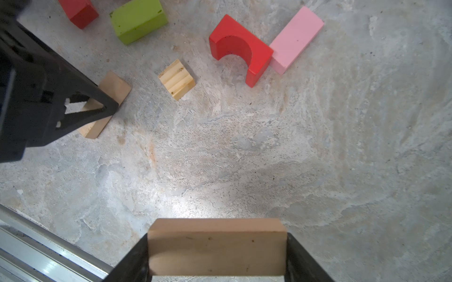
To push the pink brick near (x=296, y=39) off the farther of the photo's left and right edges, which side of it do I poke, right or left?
right
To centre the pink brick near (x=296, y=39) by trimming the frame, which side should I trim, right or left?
left
